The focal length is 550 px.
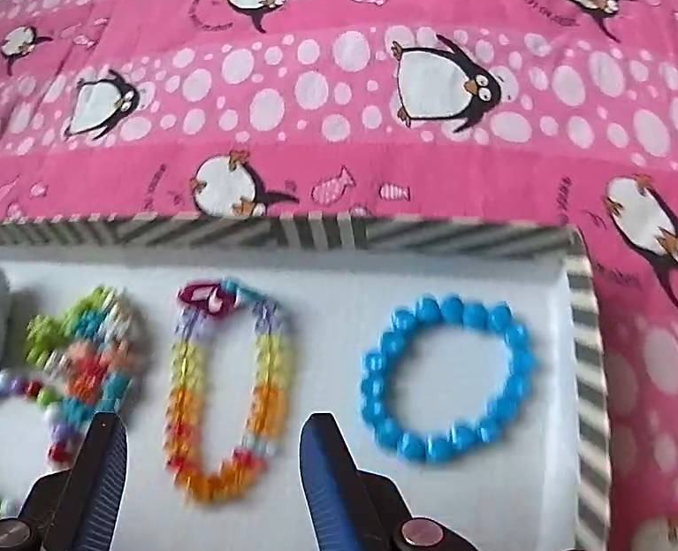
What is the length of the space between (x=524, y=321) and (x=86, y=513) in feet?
0.54

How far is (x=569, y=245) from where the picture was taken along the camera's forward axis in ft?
0.59

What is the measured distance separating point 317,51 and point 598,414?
0.705ft

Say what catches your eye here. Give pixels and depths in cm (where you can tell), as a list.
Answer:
- blue bracelet (447, 381)
- flower-bead bracelet (93, 345)
- rainbow crystal bracelet (224, 388)
- striped-rim white tray (589, 355): 16.0 cm

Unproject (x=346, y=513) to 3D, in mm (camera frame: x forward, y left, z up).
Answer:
(86, -3, -39)

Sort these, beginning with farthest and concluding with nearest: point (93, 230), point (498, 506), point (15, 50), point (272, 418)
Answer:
point (15, 50)
point (93, 230)
point (272, 418)
point (498, 506)

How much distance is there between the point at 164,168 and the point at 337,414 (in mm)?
152

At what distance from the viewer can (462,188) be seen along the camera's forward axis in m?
0.23

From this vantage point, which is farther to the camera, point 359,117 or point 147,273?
point 359,117

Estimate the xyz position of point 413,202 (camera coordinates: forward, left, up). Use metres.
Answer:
(0.234, -0.033, 0.031)

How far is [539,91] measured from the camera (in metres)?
0.24

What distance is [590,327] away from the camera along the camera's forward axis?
0.16 meters

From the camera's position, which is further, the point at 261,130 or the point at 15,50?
the point at 15,50

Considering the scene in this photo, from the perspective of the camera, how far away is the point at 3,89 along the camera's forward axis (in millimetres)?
309

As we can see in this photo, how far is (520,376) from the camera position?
0.599ft

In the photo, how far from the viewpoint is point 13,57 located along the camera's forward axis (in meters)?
0.33

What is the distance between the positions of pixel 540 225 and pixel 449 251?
0.04 meters

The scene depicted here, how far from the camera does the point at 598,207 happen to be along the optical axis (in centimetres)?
21.9
